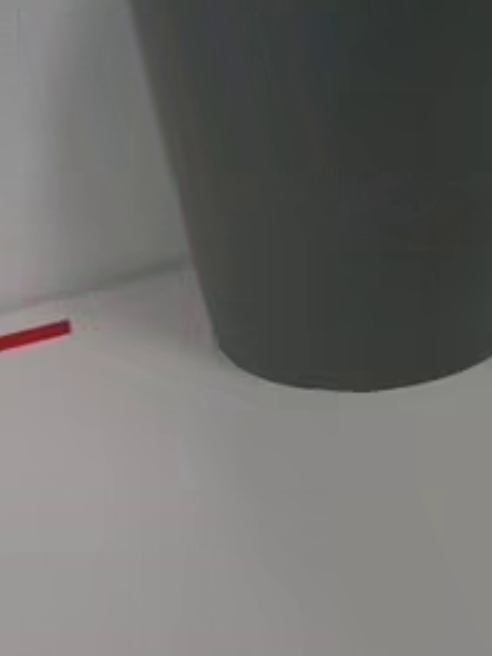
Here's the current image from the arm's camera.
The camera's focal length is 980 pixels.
1. Tell me how far into the scene the spot at (309, 68) sits, measured from the camera. Spell it out.
thirty-eight centimetres
2. Give the 3D distance separating the spot at (331, 505) and the spot at (309, 68). Spell it out.
sixteen centimetres
3. In this image, which is closer: the spot at (98, 170) or the spot at (369, 615)?
the spot at (369, 615)
4. Check whether the spot at (172, 349) lies at a greater depth than the spot at (137, 508). (yes/no)
yes
5. Is the spot at (331, 505) located more distant from the camera compared to the spot at (438, 600)? (yes/no)
yes
